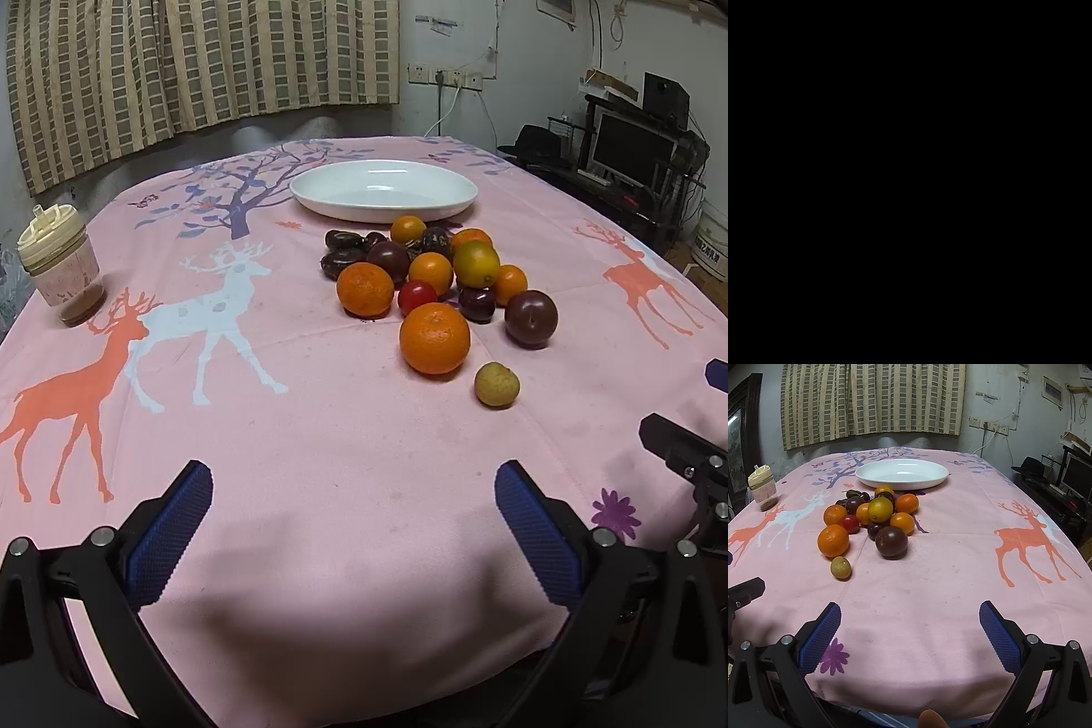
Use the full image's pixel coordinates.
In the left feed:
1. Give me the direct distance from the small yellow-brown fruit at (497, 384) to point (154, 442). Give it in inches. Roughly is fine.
8 in
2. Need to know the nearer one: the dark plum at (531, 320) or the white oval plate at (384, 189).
the dark plum
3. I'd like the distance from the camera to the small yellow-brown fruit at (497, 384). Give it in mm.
188 mm
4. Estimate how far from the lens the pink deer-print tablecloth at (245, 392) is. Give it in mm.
209 mm
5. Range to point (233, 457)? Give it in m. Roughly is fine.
0.18 m
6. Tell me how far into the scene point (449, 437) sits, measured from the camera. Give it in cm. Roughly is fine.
18 cm
